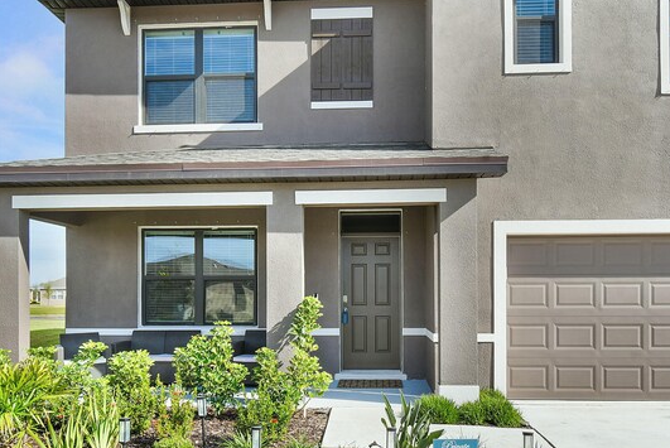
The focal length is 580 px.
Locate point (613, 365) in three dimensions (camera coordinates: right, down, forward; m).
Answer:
(4.07, 2.06, 8.40)

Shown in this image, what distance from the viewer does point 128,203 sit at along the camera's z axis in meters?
8.42

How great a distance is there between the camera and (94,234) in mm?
10242

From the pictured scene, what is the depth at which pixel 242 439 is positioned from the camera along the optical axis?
5899mm

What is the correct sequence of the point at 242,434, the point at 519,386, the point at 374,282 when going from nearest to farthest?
the point at 242,434
the point at 519,386
the point at 374,282

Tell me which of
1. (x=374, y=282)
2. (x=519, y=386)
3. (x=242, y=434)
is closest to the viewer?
(x=242, y=434)

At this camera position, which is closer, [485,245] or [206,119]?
[485,245]

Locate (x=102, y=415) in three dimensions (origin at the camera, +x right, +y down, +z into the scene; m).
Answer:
(-2.44, 2.01, 6.06)

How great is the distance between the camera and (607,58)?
8.55m

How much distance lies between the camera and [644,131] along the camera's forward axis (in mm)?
8486

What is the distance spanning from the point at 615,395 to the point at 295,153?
5919mm

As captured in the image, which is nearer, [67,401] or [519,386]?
[67,401]

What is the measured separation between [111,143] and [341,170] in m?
4.82

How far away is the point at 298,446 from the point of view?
18.9ft

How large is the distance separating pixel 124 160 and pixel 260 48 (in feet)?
10.5

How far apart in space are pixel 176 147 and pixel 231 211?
4.92 feet

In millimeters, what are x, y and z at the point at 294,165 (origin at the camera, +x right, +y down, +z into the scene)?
(-551, -792, 7876)

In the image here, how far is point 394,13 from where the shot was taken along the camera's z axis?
10034mm

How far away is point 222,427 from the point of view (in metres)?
6.87

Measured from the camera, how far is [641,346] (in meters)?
8.39

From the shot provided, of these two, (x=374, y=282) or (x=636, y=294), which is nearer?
(x=636, y=294)

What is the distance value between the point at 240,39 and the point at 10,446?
7.34m

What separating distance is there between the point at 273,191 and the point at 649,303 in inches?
225
